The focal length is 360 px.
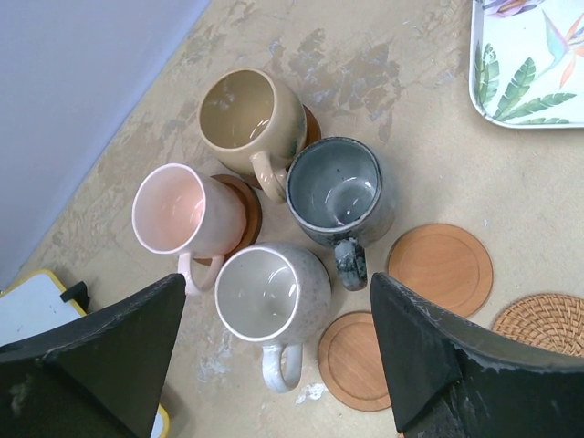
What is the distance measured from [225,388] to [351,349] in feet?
0.49

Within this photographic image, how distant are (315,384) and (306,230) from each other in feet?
0.54

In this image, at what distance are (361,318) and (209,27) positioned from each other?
1.427 feet

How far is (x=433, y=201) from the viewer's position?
341 mm

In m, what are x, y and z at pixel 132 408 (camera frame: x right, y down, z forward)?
(-0.047, 0.053, 0.100)

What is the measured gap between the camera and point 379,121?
0.38 m

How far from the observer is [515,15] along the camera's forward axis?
1.114 feet

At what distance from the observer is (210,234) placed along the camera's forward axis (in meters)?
0.34

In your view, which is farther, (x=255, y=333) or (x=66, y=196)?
(x=66, y=196)

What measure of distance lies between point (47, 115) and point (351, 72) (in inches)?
15.69

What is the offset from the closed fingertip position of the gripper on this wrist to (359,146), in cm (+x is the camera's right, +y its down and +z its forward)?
(5.8, -8.5, 13.4)

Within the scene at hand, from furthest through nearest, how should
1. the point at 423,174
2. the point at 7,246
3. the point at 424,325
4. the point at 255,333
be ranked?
the point at 7,246 > the point at 423,174 > the point at 255,333 > the point at 424,325

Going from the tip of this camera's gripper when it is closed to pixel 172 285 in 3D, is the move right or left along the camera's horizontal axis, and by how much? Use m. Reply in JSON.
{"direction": "left", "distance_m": 0.038}

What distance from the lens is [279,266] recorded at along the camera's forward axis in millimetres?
365

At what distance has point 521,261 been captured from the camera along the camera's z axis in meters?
0.30

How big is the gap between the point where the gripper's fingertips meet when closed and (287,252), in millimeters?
147

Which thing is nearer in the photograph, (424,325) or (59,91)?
(424,325)

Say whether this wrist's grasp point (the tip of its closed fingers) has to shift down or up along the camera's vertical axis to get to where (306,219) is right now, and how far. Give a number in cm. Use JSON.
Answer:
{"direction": "up", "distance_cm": 2.7}

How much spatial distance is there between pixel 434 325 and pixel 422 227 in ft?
0.85

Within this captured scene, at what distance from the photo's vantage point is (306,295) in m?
0.28

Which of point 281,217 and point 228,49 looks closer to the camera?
point 281,217

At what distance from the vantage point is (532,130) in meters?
0.32

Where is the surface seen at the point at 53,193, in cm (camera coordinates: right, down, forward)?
(-37.1, -4.3, 53.5)

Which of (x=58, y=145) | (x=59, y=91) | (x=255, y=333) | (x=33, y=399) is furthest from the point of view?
(x=58, y=145)

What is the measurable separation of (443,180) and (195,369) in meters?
0.34

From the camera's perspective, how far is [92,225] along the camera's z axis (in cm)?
50.4

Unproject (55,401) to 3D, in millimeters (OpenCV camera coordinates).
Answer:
(-46, 34, 67)
